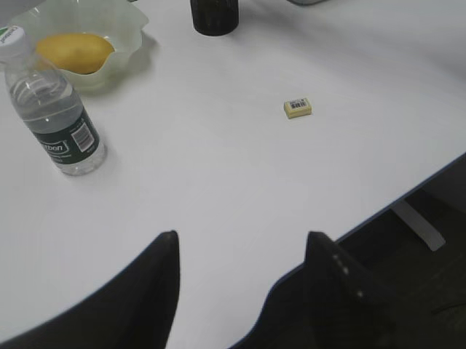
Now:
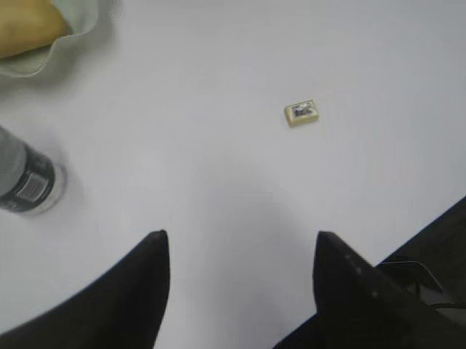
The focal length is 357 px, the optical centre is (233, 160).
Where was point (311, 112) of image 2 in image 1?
[305, 105]
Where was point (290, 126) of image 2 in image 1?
[289, 118]
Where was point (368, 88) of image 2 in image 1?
[350, 92]
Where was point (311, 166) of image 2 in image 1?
[307, 143]
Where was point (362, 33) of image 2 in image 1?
[343, 60]
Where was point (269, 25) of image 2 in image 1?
[270, 57]
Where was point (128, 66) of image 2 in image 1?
[161, 83]
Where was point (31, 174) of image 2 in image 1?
[84, 123]
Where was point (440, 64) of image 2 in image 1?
[409, 76]
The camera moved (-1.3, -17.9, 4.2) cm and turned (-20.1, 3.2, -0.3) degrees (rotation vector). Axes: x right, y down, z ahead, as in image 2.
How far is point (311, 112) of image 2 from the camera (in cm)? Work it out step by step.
In image 1: (305, 105)
Lens distortion: small
Without the rotation = (305, 105) rotated by (20.1, -3.2, 0.3) degrees = (293, -35)
Parallax in y = -35 - 112 = -147 px
Pixels from centre = -35 - 160 = -195 px
Depth = (focal length × move down - pixels from centre × move ahead) / parallax = (357 × (-17.9) - (-195) × 4.2) / (-147) = (-6390.3 - (-819)) / (-147) = -5571.3 / (-147) = 37.9 cm
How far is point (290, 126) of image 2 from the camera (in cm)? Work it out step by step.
In image 1: (289, 118)
Lens distortion: small
Without the rotation = (289, 118) rotated by (20.1, -3.2, 0.3) degrees = (274, -19)
Parallax in y = -19 - 126 = -145 px
Pixels from centre = -19 - 160 = -179 px
Depth = (focal length × move down - pixels from centre × move ahead) / parallax = (357 × (-17.9) - (-179) × 4.2) / (-145) = (-6390.3 - (-751.8)) / (-145) = -5638.5 / (-145) = 38.9 cm
